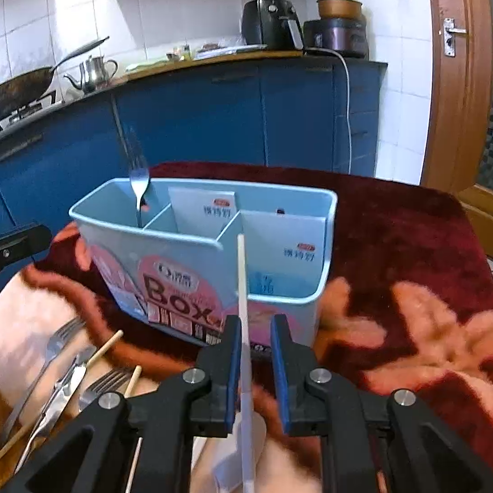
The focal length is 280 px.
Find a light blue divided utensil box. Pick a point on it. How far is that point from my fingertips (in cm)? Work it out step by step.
Where the fingertips would meet: pixel (255, 329), depth ≈ 12.9 cm
Light blue divided utensil box: pixel (170, 272), depth ≈ 15.9 cm
Forward = object depth − fingertip depth = 15.9 − 12.9 = 3.0 cm
Right of the fingertips ≈ -5.0 cm
Down from the fingertips ≈ -2.5 cm
Straight-line distance = √(forward² + right² + down²) = √(3.0² + (-5.0)² + (-2.5)²) = 6.3 cm
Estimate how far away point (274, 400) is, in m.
0.165
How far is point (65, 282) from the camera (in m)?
0.270
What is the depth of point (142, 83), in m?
0.589
